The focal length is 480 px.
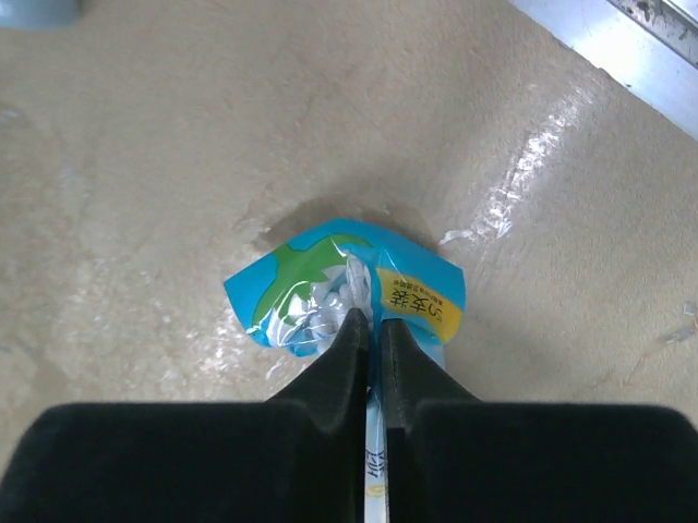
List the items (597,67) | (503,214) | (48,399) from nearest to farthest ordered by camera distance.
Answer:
(597,67)
(503,214)
(48,399)

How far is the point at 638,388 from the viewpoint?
7.35 inches

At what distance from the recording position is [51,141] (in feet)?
0.540

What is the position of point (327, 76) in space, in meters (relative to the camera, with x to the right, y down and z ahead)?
(-0.006, -0.058, 0.149)

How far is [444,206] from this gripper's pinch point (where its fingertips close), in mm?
46

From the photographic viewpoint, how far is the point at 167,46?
150 mm

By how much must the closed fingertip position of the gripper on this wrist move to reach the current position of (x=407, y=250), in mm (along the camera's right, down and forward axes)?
(10, -21, 0)

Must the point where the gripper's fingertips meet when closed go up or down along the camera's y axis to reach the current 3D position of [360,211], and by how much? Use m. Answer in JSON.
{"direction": "up", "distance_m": 0.035}

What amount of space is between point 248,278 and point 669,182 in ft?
0.473

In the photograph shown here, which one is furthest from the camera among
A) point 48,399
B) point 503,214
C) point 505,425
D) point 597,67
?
point 48,399

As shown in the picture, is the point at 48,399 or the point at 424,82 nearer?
the point at 424,82

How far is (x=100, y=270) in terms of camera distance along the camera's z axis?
0.602ft

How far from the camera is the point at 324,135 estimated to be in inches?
6.16

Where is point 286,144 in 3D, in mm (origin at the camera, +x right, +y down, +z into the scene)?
(-20, -39, 159)

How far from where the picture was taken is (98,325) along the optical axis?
0.194 metres

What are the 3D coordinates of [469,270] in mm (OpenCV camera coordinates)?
(44, 3, 171)

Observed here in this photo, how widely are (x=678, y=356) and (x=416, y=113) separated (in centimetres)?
14.2

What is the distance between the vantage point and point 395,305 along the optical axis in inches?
5.50

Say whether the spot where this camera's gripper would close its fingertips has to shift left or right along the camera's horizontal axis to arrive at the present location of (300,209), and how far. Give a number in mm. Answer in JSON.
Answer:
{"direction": "left", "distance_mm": 25}

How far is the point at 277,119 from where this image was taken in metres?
0.156

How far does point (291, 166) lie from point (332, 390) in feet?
0.317

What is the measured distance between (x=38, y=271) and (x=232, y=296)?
0.086 metres

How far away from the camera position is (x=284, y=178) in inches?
6.43

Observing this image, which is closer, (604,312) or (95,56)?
(95,56)

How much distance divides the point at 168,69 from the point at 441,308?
11.3 centimetres

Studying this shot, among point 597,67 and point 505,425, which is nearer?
point 505,425

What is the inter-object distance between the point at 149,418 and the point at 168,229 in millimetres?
150
